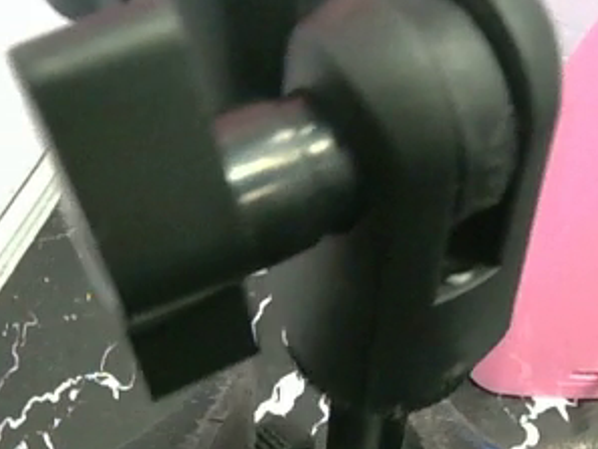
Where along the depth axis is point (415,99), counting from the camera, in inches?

2.0 in

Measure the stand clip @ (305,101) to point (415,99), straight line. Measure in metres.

0.009 m

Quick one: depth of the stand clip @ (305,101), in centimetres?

5.5 cm

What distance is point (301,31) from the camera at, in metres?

0.055 m

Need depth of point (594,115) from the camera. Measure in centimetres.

25.5 cm

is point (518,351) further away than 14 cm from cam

yep

